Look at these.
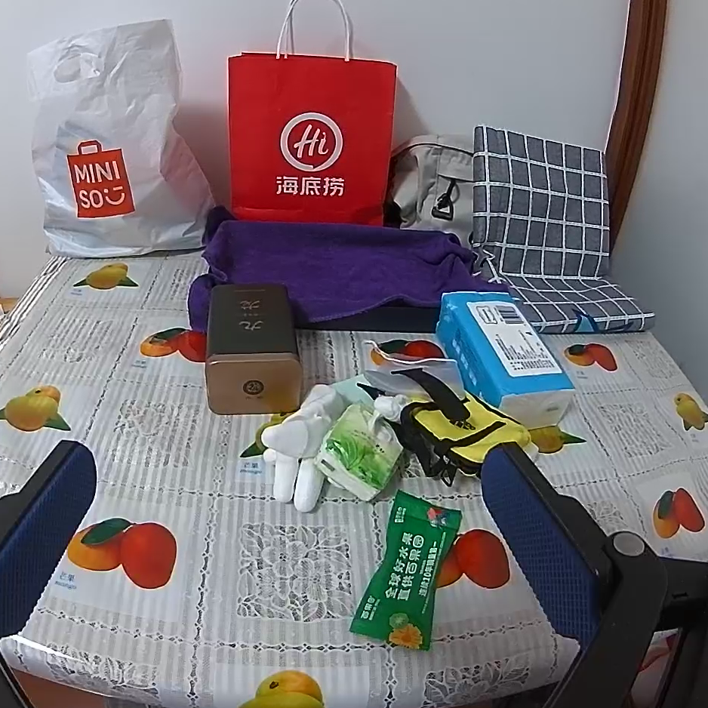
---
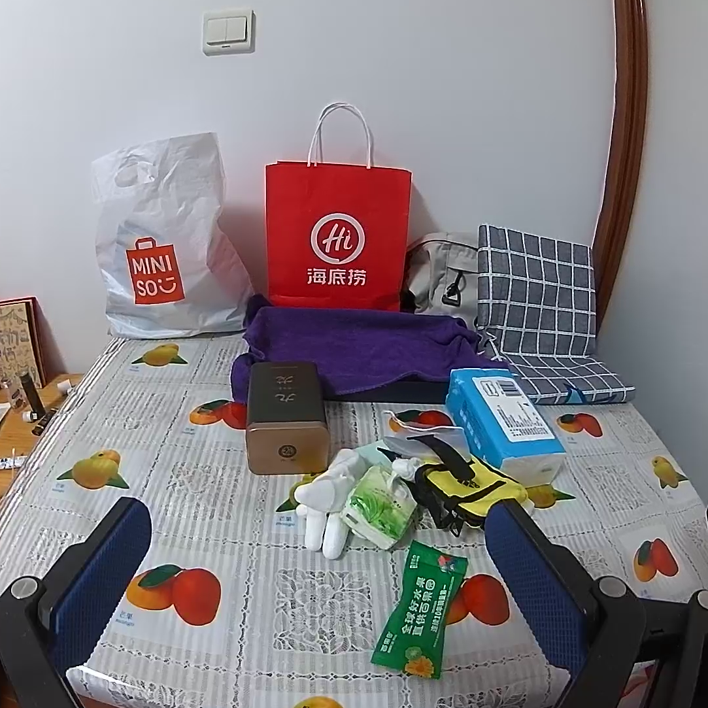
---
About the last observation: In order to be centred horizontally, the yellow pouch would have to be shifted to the left.
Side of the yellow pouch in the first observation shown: right.
